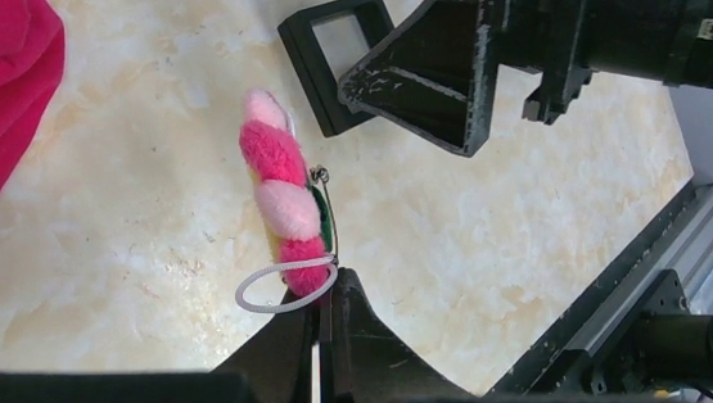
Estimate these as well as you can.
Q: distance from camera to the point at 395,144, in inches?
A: Around 14.0 in.
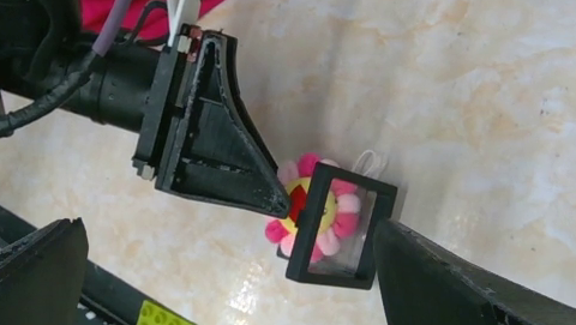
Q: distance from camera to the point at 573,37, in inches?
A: Around 12.7 in.
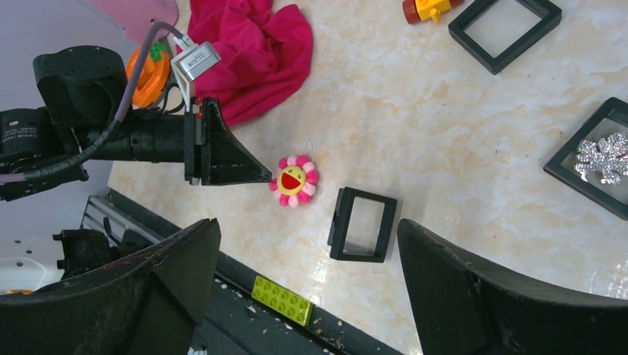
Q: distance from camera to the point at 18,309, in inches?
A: Around 1.9 in.
